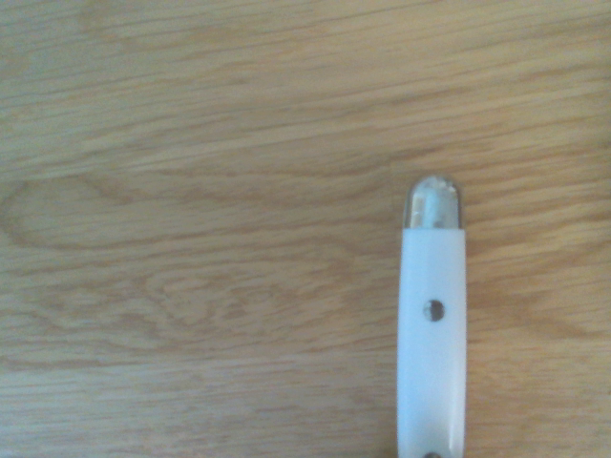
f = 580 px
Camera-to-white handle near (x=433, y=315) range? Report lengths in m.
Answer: roughly 0.127m
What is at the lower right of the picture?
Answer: A white handle with a shiny rounded end
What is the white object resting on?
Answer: A wood-grain surface
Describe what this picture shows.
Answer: A slim white object with a rounded, shiny silvery or clear end and a small round metallic spot lies on a light wood-grain surface, partly cut off by the bottom edge.
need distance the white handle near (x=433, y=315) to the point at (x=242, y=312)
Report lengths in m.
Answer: roughly 0.049m
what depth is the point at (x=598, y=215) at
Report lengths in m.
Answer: roughly 0.143m
